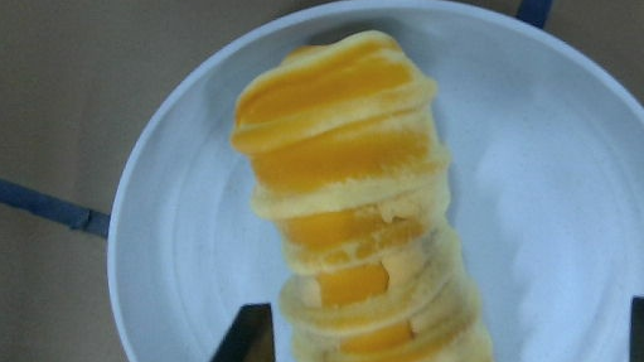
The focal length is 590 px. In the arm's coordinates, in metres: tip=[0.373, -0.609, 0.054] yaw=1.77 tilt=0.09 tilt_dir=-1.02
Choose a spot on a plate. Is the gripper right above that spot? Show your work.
Plate: at (591, 216)
Going straight down, the gripper lands at: (448, 282)
Error right in the picture ≈ 0.050 m
Error up in the picture ≈ 0.009 m
Picture right, in the arm's axes = (cos(yaw), sin(yaw)) = (cos(1.77), sin(1.77)) = (-0.198, 0.980)
Picture up, in the arm's axes = (-sin(yaw), cos(yaw)) = (-0.980, -0.198)
Move = error right * picture right + error up * picture up = 0.050 * (-0.198, 0.980) + 0.009 * (-0.980, -0.198) = (-0.019, 0.047) m
New position = tip + move = (0.373, -0.609) + (-0.019, 0.047) = (0.354, -0.562) m
Length of the move = sqrt((-0.019)^2 + 0.047^2) = 0.051 m
Lined up (within 0.02 m)? 0.051 >= 0.02, so no
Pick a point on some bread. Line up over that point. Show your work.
Bread: at (353, 228)
Going straight down, the gripper lands at: (448, 282)
Error right in the picture ≈ -0.026 m
Error up in the picture ≈ 0.021 m
Picture right, in the arm's axes = (cos(yaw), sin(yaw)) = (cos(1.77), sin(1.77)) = (-0.198, 0.980)
Picture up, in the arm's axes = (-sin(yaw), cos(yaw)) = (-0.980, -0.198)
Move = error right * picture right + error up * picture up = -0.026 * (-0.198, 0.980) + 0.021 * (-0.980, -0.198) = (-0.015, -0.030) m
New position = tip + move = (0.373, -0.609) + (-0.015, -0.030) = (0.358, -0.639) m
Length of the move = sqrt((-0.015)^2 + (-0.030)^2) = 0.034 m
Lined up before the move (within 0.02 m)? 0.034 >= 0.02, so no
